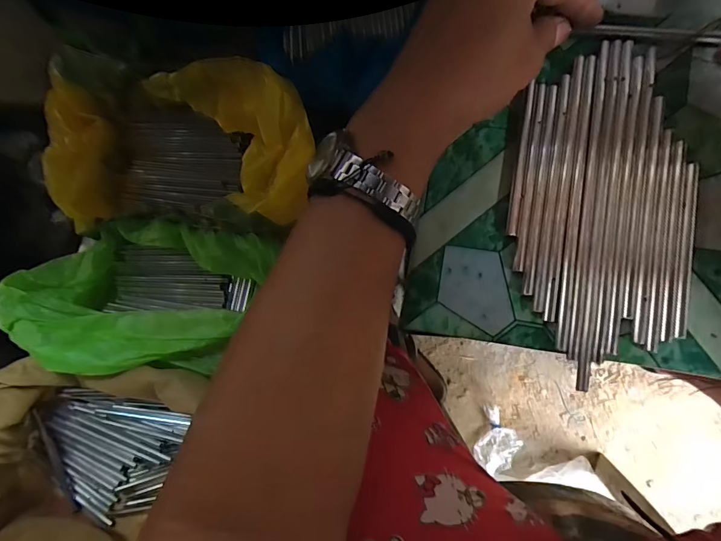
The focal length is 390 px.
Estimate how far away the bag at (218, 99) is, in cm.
41.1
